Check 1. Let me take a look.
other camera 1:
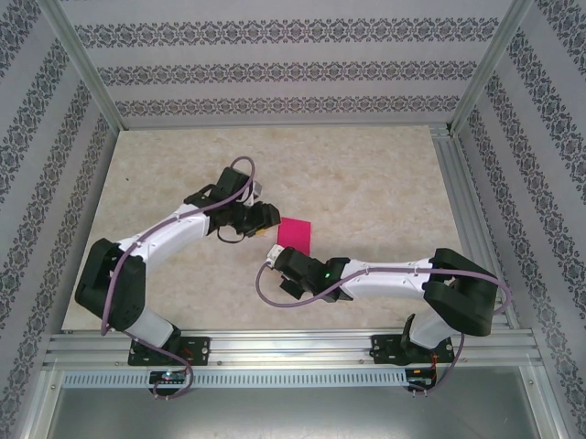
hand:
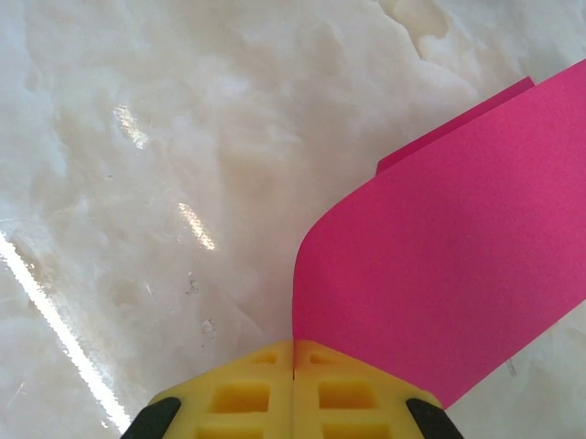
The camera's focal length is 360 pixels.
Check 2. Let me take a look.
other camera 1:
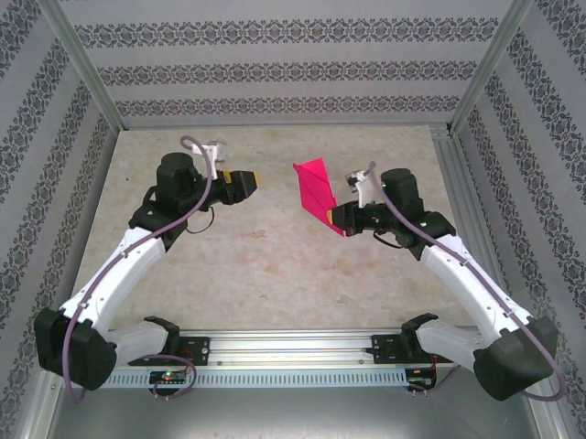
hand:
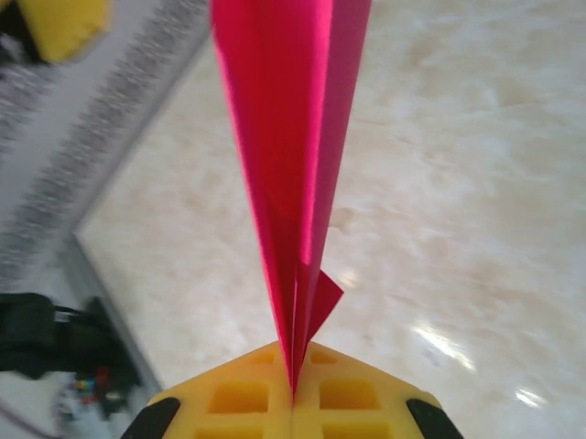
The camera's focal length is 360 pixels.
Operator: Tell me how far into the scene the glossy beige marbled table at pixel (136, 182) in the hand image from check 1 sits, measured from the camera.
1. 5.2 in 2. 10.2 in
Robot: 1
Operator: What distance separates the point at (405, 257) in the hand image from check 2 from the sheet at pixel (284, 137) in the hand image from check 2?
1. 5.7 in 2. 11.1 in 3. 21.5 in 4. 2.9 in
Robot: 2
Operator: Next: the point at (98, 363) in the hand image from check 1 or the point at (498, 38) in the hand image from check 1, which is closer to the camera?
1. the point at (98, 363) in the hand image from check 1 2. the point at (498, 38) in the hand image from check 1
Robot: 1
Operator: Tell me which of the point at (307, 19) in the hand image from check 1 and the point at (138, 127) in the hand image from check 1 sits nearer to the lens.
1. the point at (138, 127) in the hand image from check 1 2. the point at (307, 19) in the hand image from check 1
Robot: 1
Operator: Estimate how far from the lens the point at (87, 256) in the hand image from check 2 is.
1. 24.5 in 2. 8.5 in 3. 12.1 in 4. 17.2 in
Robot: 1
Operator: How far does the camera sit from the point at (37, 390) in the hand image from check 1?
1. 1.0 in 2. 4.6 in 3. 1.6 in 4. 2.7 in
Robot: 2
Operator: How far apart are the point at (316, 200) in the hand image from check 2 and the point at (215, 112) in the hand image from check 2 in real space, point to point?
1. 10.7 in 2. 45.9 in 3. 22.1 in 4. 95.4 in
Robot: 3
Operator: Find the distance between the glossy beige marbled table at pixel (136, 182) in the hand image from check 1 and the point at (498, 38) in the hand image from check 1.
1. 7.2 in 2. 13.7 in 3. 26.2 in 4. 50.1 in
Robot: 1
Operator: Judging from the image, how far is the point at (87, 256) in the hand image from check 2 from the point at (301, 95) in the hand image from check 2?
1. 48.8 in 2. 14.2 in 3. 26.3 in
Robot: 3
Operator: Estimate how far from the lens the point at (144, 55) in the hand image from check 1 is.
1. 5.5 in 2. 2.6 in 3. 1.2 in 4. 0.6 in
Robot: 1
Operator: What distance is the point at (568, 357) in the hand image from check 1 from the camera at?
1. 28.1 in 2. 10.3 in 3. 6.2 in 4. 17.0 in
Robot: 3
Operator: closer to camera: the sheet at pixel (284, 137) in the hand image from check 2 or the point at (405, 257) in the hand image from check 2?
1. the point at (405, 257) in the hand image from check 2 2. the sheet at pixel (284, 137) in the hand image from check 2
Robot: 2
